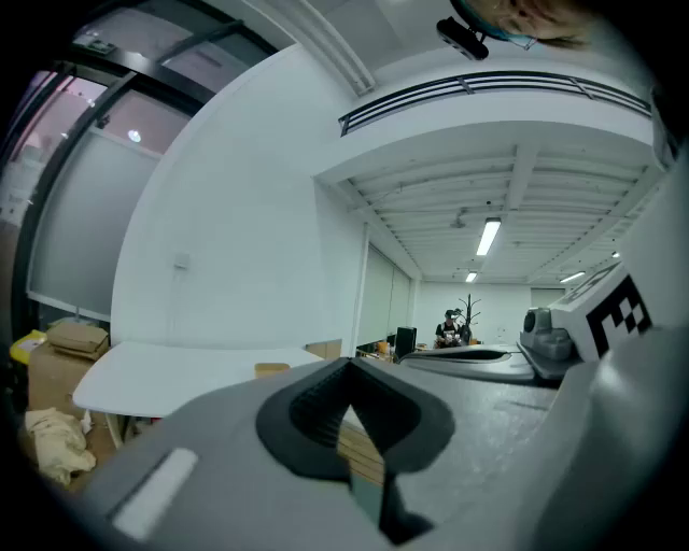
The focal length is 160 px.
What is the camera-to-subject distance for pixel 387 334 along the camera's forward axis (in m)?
3.344

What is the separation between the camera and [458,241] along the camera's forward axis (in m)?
2.498

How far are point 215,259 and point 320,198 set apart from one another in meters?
1.130

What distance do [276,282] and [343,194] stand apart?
1.230 m

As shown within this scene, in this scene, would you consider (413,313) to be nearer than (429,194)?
No

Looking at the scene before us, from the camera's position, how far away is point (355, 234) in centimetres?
209.1

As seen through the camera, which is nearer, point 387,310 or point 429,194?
point 429,194

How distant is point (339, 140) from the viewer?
1.335 m

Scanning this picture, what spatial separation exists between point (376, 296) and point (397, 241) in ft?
3.670

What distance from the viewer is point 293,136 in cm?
121.8

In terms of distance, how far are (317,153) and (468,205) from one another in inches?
73.65

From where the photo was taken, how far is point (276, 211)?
3.849ft

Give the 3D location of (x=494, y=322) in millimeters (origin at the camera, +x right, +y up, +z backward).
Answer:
(4195, -1304, -3528)

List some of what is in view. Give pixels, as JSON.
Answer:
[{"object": "tan box", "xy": [271, 370]}]

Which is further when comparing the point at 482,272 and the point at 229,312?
the point at 482,272

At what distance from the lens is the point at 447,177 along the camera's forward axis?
53.36 inches

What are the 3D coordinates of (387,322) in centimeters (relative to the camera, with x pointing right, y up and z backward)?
(87.7, -97.9, -330.1)

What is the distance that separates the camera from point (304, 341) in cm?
141.6
